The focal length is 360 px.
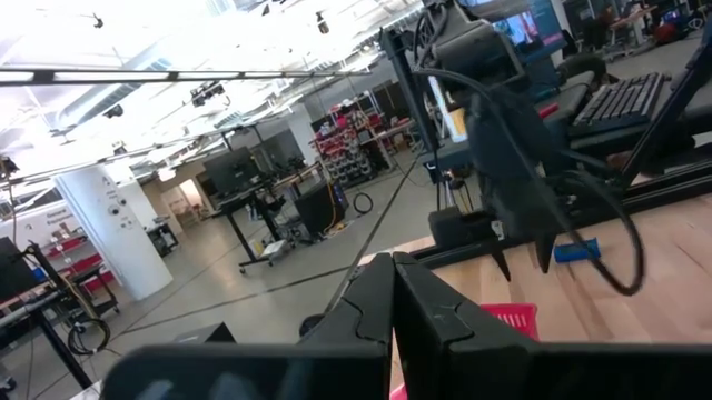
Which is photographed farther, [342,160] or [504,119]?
[342,160]

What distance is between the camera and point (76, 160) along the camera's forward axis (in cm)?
468.3

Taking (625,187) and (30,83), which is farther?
(30,83)

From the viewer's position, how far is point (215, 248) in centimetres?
575.1

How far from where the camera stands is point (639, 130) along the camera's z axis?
772 mm

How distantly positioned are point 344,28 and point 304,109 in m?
1.30

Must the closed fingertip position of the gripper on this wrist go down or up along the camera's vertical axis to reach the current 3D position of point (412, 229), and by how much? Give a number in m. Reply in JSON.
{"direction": "down", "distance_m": 0.225}

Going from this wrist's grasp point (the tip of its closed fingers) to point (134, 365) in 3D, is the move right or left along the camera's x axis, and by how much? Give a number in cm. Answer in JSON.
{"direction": "left", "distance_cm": 3.2}

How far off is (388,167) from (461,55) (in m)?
5.49

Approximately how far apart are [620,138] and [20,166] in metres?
5.88

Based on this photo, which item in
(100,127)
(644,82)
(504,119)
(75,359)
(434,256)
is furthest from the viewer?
(100,127)

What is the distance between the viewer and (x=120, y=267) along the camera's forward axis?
4.86 m

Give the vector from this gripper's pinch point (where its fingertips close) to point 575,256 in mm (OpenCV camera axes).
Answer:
(322, 62, 439)

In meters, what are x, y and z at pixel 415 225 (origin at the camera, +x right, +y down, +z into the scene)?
(0.537, 0.207, 3.453)

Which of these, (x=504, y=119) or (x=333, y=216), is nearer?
(x=504, y=119)

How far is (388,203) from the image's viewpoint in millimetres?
4463

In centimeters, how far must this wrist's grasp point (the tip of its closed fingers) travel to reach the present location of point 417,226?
333.2

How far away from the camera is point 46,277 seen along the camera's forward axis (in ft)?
8.85

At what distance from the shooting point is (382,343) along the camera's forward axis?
2.21 inches

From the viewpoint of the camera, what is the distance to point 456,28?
1.295 ft

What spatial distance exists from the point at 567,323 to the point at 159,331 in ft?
13.90

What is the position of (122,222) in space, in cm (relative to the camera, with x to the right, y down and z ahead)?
(-324.7, 26.7, 491.0)

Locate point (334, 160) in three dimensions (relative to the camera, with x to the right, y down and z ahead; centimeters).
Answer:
(-38.0, -65.1, 549.1)

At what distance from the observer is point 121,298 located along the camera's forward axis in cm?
540.6

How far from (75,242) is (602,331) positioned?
6.21 meters

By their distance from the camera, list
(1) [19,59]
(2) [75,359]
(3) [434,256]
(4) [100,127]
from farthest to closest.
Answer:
1. (4) [100,127]
2. (1) [19,59]
3. (2) [75,359]
4. (3) [434,256]

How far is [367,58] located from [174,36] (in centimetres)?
264.1
